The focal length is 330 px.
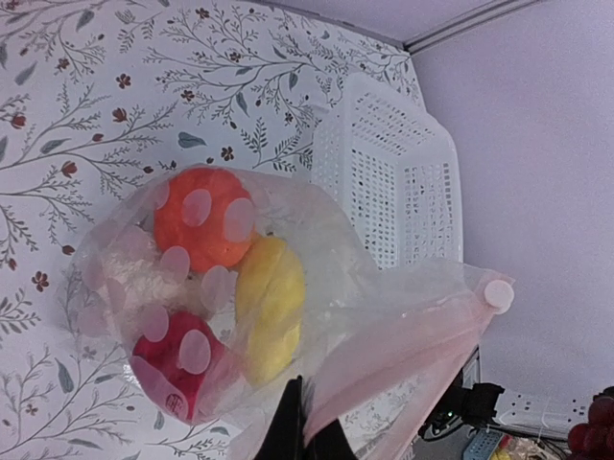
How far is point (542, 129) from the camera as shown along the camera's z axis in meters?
0.521

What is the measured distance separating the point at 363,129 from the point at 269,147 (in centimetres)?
15.1

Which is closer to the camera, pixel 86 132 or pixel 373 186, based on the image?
pixel 86 132

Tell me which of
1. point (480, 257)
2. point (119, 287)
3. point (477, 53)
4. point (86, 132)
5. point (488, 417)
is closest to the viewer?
point (119, 287)

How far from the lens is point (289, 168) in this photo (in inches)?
15.98

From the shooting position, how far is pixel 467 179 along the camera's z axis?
0.678 m

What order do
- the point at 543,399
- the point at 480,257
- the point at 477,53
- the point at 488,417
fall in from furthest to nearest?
the point at 480,257
the point at 477,53
the point at 488,417
the point at 543,399

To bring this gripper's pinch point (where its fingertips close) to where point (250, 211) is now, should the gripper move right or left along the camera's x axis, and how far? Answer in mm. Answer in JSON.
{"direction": "left", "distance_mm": 38}

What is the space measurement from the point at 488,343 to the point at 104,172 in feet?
2.860

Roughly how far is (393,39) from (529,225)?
50.6 centimetres

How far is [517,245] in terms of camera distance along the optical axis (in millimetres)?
616

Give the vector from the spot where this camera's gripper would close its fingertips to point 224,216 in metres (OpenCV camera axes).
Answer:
(-0.054, -0.059, 0.123)

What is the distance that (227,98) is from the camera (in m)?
0.358

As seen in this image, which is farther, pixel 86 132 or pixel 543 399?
pixel 543 399

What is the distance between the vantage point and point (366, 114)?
416 mm

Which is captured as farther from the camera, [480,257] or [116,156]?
[480,257]

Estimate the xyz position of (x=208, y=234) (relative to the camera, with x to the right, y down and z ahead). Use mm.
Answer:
(-63, 5, 211)

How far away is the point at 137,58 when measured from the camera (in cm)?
29.0

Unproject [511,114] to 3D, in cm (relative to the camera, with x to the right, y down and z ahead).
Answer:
(43.5, -23.4, 56.3)

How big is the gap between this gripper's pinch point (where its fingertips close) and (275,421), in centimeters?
2.6

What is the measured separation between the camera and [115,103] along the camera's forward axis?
0.904 feet

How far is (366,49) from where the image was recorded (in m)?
0.545

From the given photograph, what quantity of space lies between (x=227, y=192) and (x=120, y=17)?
266 millimetres

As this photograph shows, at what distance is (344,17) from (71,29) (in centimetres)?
46.2

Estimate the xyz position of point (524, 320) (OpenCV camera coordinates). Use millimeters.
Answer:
(518, 223, 629)

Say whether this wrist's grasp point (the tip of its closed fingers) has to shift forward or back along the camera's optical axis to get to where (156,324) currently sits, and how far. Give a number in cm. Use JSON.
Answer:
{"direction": "forward", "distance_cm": 10.7}

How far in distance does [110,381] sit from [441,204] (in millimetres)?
508
